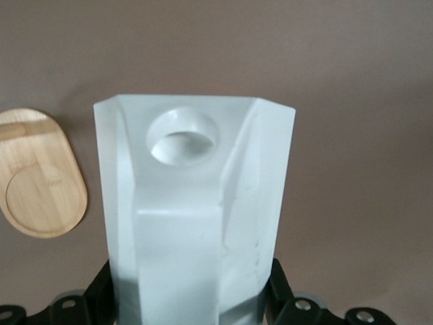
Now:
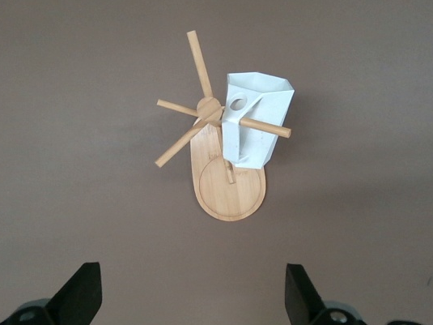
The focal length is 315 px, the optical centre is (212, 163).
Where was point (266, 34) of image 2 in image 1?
[53, 15]
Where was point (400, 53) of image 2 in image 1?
[210, 29]
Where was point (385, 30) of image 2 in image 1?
[191, 3]
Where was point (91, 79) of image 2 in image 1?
out of view
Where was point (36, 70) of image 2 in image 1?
out of view
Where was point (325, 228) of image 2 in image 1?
hidden
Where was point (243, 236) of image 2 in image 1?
[73, 249]
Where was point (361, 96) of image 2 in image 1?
[176, 80]
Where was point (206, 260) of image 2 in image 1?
[37, 282]
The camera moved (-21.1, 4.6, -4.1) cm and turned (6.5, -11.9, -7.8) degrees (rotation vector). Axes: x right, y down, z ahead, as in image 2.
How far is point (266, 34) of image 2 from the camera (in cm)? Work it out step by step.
Match in image 1: (53, 15)
Lens distortion: small
With the camera's turn undone = (53, 15) rotated by (-6.5, 11.9, 7.8) degrees = (150, 52)
Shift in x = 150 − 266 = -116 px
Pixels from centre = 150 − 212 = -62 px
Depth = (focal length × move right − pixels from centre × move ahead) ÷ shift = (315 × (-21.1) − (-62) × (-4.1)) ÷ (-116) = (-6646.5 − 254.2) ÷ (-116) = -6900.7 ÷ (-116) = 59.5 cm
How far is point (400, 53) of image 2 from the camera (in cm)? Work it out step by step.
Match in image 1: (210, 29)
Lens distortion: small
With the camera's turn undone = (210, 29) rotated by (-6.5, 11.9, 7.8) degrees = (291, 72)
Shift in x = 291 − 400 = -109 px
Pixels from centre = 291 − 212 = 79 px
Depth = (focal length × move right − pixels from centre × move ahead) ÷ shift = (315 × (-21.1) − 79 × (-4.1)) ÷ (-109) = (-6646.5 − (-323.9)) ÷ (-109) = -6322.6 ÷ (-109) = 58.0 cm
